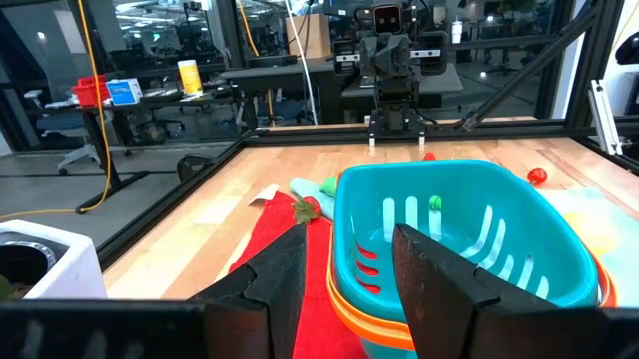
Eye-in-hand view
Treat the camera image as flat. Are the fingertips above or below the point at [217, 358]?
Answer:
above
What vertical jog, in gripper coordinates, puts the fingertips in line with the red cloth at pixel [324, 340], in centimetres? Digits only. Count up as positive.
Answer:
-15.4
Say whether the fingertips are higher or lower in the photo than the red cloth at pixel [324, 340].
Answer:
higher
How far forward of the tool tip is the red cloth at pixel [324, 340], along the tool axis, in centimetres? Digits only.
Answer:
10.6
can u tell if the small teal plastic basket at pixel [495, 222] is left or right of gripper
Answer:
right
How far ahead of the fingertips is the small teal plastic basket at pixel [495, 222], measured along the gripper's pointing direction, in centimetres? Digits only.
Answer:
18.7
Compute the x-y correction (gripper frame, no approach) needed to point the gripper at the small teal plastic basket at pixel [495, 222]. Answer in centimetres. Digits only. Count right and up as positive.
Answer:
[15.9, -8.9]
